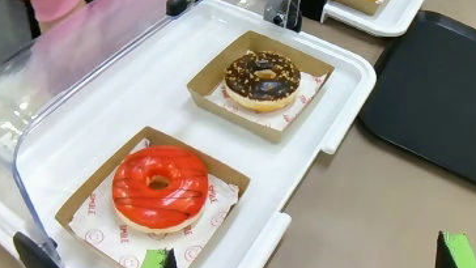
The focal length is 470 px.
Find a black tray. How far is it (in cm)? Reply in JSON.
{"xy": [459, 97], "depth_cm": 63.4}
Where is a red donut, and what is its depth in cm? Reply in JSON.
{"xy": [160, 182], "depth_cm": 43.2}
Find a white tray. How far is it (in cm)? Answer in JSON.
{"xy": [143, 90], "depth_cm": 55.8}
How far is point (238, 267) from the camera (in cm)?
40.1
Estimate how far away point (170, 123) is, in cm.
52.7
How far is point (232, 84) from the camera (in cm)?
54.8
